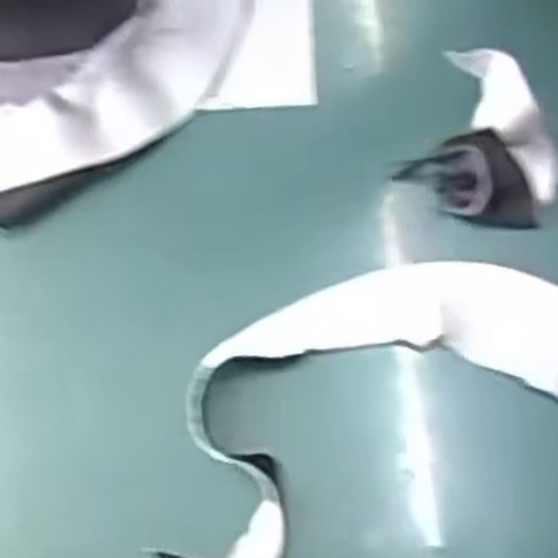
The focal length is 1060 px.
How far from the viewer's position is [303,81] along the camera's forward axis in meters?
0.414

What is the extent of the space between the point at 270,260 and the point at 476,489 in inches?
4.45

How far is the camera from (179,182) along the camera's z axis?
1.315ft

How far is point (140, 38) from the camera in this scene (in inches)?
16.63

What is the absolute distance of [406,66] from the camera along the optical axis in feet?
1.361

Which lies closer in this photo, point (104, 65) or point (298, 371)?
point (298, 371)

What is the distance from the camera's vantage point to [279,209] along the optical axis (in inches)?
15.74

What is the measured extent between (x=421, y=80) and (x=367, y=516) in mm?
169

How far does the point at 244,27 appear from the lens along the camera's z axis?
424 millimetres

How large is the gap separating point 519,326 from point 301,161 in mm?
104

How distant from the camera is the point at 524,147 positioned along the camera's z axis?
1.257ft

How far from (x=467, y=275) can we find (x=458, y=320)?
1.8cm

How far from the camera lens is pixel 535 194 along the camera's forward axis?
1.239 feet

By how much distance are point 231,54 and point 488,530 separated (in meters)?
0.204

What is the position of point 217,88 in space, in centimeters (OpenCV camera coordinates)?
(-2.2, -7.1, 41.4)

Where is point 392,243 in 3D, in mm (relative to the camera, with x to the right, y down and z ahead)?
(42, -13, 389)

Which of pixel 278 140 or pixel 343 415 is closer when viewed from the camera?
pixel 343 415

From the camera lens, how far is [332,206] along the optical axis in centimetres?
39.9

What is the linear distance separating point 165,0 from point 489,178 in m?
0.145

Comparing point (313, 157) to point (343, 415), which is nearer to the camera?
point (343, 415)

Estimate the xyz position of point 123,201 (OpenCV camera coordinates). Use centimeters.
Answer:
(-5.5, -2.7, 39.7)
